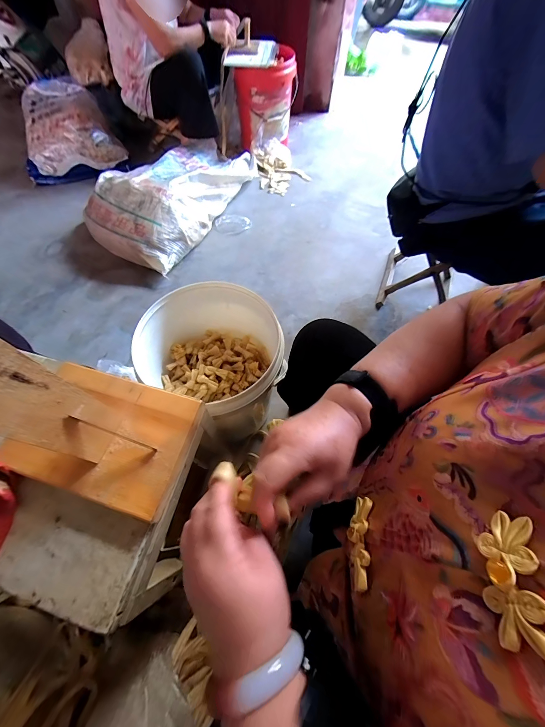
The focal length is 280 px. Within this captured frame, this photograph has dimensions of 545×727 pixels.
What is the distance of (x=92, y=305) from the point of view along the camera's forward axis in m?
1.102

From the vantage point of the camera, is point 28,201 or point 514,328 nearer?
point 514,328

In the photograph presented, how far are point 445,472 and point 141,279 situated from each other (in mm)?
1221

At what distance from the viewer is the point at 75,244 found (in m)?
1.276

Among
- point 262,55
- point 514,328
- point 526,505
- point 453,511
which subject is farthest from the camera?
point 262,55

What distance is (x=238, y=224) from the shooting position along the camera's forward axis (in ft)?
4.251

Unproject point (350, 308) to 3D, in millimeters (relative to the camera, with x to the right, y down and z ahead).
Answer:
(299, -211, 1071)

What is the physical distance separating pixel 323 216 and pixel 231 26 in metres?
0.999

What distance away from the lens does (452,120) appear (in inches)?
20.99

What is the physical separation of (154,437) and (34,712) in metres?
0.543

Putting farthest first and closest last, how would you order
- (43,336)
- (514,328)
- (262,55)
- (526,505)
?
(262,55), (43,336), (514,328), (526,505)

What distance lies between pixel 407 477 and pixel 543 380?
0.113 metres

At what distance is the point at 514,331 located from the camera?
24.7cm

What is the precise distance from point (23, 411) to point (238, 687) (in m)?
0.244

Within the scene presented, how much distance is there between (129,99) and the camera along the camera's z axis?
4.756 feet

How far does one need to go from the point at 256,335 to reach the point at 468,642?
65.3 cm

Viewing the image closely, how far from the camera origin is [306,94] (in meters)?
1.914

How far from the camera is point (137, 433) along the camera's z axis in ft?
1.120

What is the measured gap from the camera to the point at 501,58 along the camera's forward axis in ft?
1.608

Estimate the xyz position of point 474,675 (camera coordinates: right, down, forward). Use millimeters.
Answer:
(102, 158, 141)

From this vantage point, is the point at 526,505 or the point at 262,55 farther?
the point at 262,55

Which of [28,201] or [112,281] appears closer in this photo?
[112,281]

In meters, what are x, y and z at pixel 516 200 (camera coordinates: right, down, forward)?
(0.564, -0.375, 0.643)
